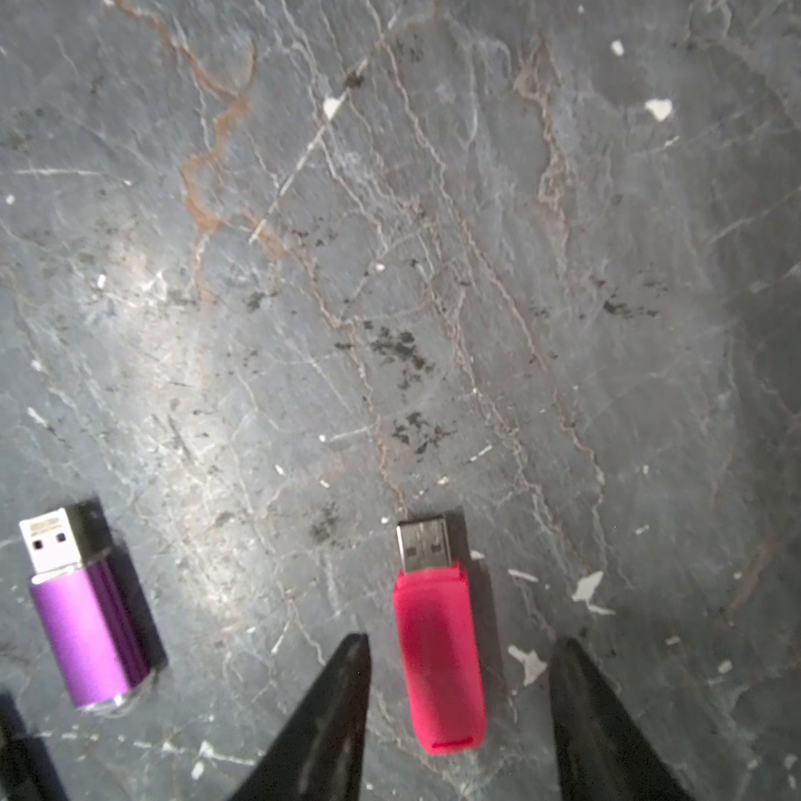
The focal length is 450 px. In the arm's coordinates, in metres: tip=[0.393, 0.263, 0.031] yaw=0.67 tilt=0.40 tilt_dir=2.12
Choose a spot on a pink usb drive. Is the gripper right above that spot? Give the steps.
Pink usb drive: pixel (429, 596)
Spot straight below the gripper: (468, 625)
Gap right in the image ≈ -0.009 m
Gap up in the image ≈ 0.007 m
Image right, in the arm's axes = (cos(yaw), sin(yaw)) = (cos(0.67), sin(0.67)) = (0.784, 0.621)
Image up, in the arm's axes = (-sin(yaw), cos(yaw)) = (-0.621, 0.784)
Move = gap right × image right + gap up × image up = -0.009 × (0.784, 0.621) + 0.007 × (-0.621, 0.784) = (-0.011, 0.000) m
New position = tip + move = (0.393, 0.263) + (-0.011, 0.000) = (0.382, 0.263) m
Length of the move = √((-0.011)² + 0.000²) = 0.011 m
Lined up (within 0.02 m)? 0.011 < 0.02, so yes
